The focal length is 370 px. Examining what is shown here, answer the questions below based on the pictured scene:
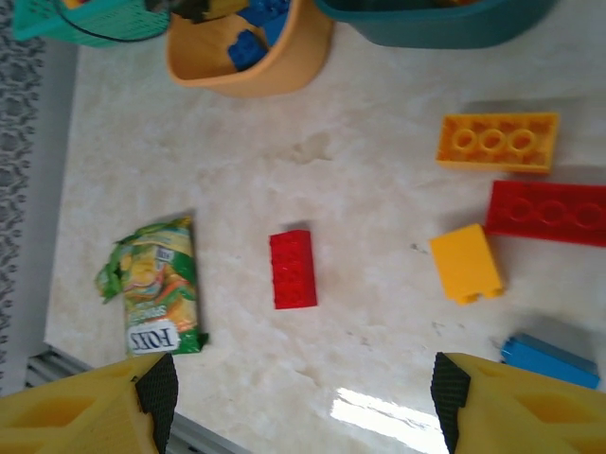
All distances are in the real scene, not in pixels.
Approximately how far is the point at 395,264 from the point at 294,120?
0.532 feet

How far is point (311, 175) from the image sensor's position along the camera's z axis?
1.069ft

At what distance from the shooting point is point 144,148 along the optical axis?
48.8 cm

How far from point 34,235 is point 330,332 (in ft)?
1.987

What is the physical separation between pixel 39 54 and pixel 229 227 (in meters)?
0.557

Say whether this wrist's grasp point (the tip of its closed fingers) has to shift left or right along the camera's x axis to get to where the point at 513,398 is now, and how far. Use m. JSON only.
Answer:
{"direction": "right", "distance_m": 0.038}

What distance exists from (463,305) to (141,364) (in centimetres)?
21.6

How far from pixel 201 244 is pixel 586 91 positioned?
1.140ft

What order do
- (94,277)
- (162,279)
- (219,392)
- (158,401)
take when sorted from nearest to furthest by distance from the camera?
(158,401), (219,392), (162,279), (94,277)

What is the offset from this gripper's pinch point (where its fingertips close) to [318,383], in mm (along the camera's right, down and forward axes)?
(12, 89, 209)

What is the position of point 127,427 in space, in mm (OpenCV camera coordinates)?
(-33, 37, 69)

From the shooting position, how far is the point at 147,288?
407 millimetres

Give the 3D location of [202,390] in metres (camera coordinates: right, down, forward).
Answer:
(-0.104, 0.164, 0.381)

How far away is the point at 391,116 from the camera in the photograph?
287 millimetres

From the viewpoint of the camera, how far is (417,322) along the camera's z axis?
26.1 centimetres

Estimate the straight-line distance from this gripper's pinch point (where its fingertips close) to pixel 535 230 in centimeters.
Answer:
17.6

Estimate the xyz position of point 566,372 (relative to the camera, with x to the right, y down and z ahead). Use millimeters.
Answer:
(131, 70, 183)

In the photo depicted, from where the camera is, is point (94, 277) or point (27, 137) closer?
point (94, 277)

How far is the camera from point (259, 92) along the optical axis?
341 mm

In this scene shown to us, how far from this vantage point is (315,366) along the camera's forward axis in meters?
0.305

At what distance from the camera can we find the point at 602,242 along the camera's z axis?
18.7cm

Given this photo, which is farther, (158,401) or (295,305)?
(295,305)

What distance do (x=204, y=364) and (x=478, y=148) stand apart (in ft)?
1.060

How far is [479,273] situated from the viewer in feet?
0.693

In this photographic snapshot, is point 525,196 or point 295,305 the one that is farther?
point 295,305

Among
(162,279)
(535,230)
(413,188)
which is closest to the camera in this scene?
(535,230)

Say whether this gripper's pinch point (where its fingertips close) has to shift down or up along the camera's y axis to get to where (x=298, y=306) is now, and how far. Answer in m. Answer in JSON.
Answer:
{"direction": "down", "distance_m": 0.025}
